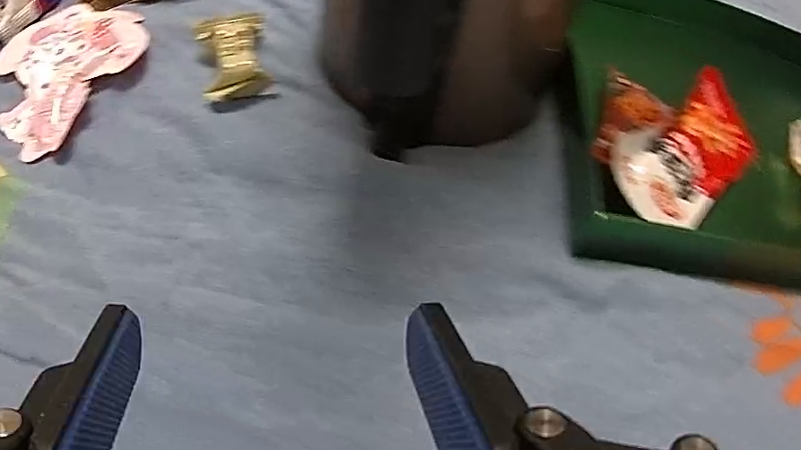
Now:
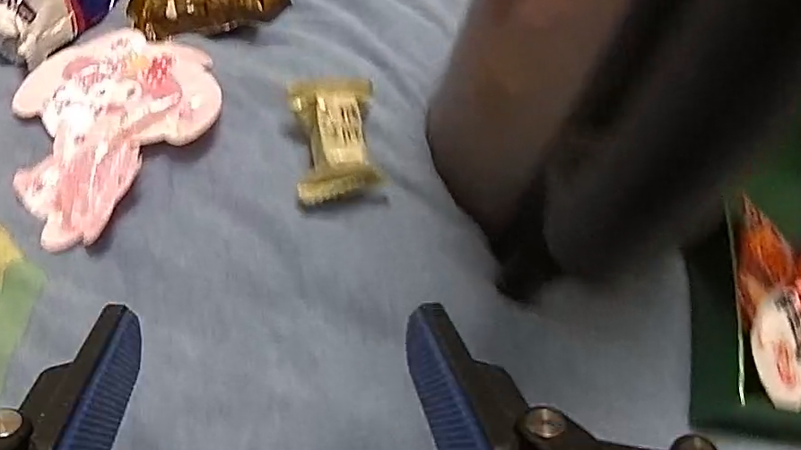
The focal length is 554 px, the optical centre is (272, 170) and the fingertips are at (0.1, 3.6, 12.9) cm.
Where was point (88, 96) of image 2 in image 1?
[50, 55]
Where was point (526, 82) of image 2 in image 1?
out of view
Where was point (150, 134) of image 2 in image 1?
[95, 73]
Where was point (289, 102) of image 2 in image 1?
[197, 36]
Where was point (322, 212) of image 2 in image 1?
[226, 109]
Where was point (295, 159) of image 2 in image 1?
[206, 76]
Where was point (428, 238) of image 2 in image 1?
[312, 120]
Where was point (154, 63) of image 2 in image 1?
[99, 24]
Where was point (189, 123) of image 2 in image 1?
[124, 60]
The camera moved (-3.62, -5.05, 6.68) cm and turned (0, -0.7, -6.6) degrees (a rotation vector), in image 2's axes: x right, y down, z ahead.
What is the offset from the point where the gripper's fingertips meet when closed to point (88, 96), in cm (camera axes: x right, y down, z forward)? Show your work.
Match in image 1: (50, 55)
Lens distortion: too large to triangulate
Depth ~ 24.8 cm
Right of the camera ~ -8.7 cm
Down from the camera ~ -3.5 cm
Offset = (right, down, depth) - fingertips = (-8.7, -3.5, 24.8) - (0.1, 3.6, 12.9) = (-8.8, -7.1, 11.9) cm
Between the fingers? no
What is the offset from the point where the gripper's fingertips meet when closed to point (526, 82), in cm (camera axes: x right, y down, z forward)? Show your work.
Match in image 1: out of view, so can't triangulate
Depth ~ 17.6 cm
Right of the camera ~ 8.8 cm
Down from the camera ~ -3.0 cm
Offset = (right, down, depth) - fingertips = (8.8, -3.0, 17.6) - (0.1, 3.6, 12.9) = (8.7, -6.6, 4.7) cm
Between the fingers? no
